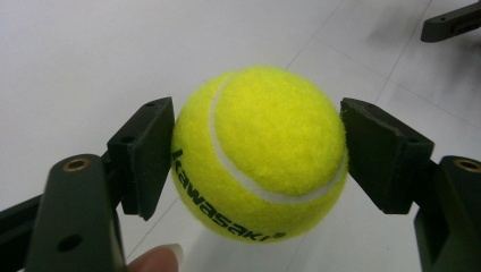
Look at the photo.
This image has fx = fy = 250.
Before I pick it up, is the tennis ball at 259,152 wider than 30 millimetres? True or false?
True

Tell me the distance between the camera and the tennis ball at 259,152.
Around 76 millimetres

